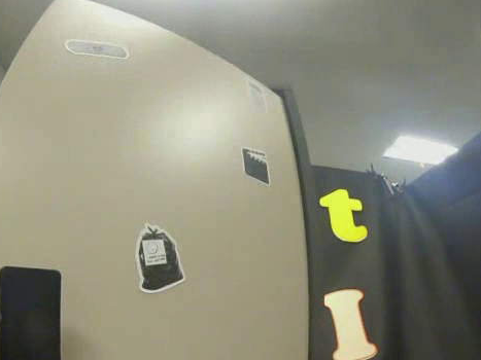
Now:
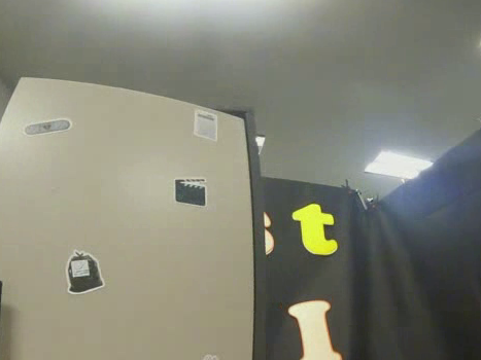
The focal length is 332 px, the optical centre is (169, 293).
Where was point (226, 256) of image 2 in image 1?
[281, 243]
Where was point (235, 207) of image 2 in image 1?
[286, 187]
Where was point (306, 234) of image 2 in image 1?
[335, 220]
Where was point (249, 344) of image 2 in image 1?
[310, 344]
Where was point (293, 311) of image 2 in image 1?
[326, 300]
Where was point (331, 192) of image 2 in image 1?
[356, 177]
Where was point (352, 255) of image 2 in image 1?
[383, 242]
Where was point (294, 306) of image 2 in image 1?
[327, 295]
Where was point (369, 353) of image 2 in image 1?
[403, 345]
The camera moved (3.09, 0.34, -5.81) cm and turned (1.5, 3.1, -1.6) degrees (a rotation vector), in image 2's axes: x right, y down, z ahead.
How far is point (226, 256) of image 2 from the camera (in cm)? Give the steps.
In image 1: (281, 243)
Lens distortion: too large to triangulate
Estimated depth: about 38.8 cm
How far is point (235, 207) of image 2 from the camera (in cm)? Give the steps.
In image 1: (286, 187)
Lens distortion: too large to triangulate
Estimated depth: about 40.2 cm
